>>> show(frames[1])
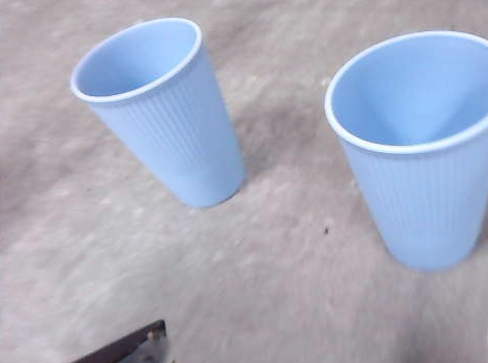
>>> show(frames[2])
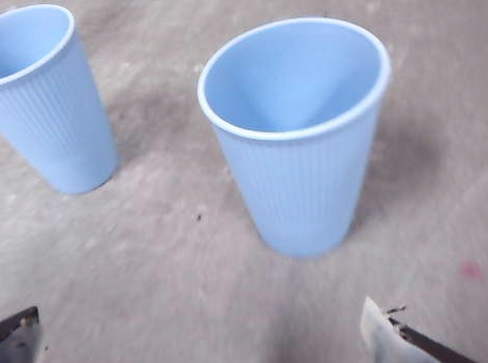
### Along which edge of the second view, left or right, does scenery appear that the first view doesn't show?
right

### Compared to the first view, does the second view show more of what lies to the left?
no

